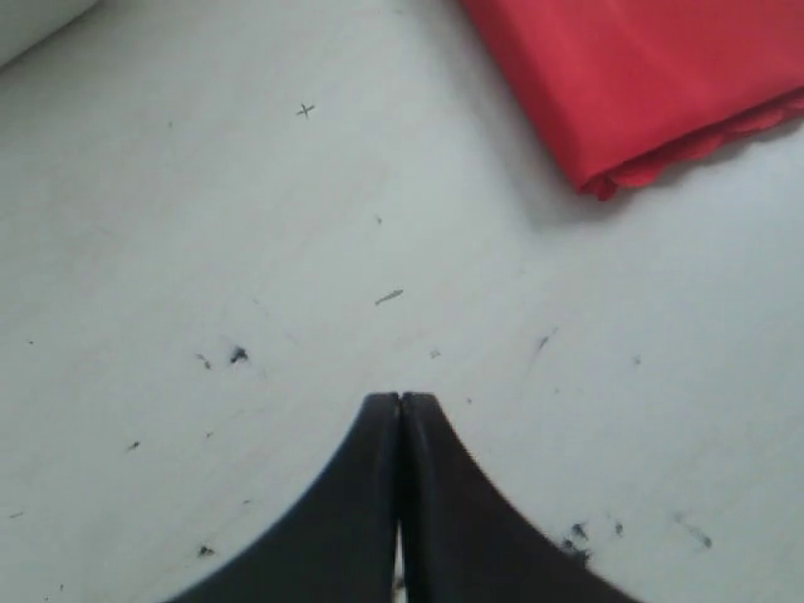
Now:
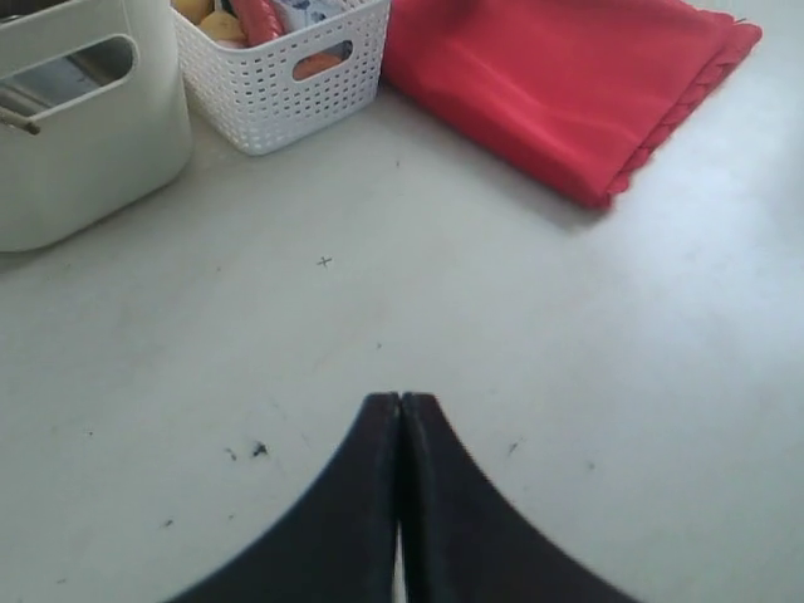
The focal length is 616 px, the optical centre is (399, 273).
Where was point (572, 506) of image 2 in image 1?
[608, 410]
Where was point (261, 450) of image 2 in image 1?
[241, 355]
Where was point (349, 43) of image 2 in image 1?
out of view
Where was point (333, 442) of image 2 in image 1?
[325, 343]
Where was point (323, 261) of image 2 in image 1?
[304, 110]
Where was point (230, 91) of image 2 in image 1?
out of view
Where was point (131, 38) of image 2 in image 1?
out of view
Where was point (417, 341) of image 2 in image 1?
[424, 213]
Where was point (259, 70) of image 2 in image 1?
out of view
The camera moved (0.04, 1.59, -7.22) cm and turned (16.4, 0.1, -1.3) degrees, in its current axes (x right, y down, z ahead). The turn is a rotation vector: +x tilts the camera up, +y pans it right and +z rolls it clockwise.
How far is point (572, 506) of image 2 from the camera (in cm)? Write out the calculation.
Same point in image 1: (608, 410)
Lens distortion: small
Corrected for the turn = (608, 410) rotated by (-16.4, -0.1, 1.3) degrees = (625, 619)
Disparity in y = 619 − 506 = 113 px
Pixels from centre = 619 − 273 = 346 px
Depth = (focal length × move down − pixels from centre × move ahead) / disparity = (616 × 1.59 − 346 × (-7.22)) / 113 = (979.44 − (-2498.12)) / 113 = 3477.56 / 113 = 30.8 cm
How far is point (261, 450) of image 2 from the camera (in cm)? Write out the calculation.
Same point in image 1: (241, 355)
Lens distortion: small
Corrected for the turn = (241, 355) rotated by (-16.4, -0.1, 1.3) degrees = (222, 543)
Disparity in y = 543 − 450 = 93 px
Pixels from centre = 543 − 273 = 270 px
Depth = (focal length × move down − pixels from centre × move ahead) / disparity = (616 × 1.59 − 270 × (-7.22)) / 93 = (979.44 − (-1949.4)) / 93 = 2928.84 / 93 = 31.5 cm
